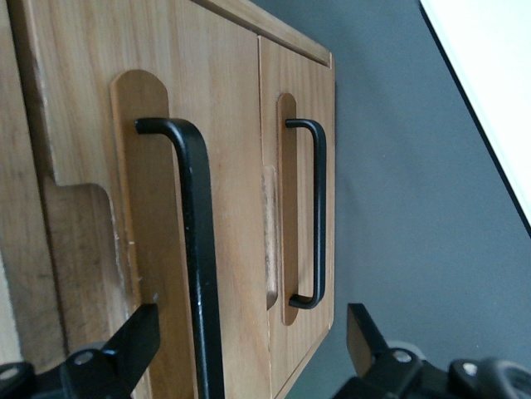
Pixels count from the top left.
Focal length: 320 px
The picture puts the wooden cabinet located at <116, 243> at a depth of 144 mm.
